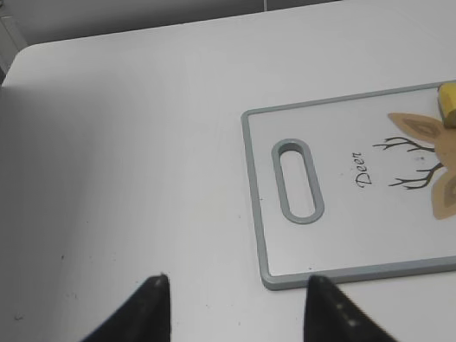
fingertip distance (the cutting board at (404, 192))	32.2 cm.
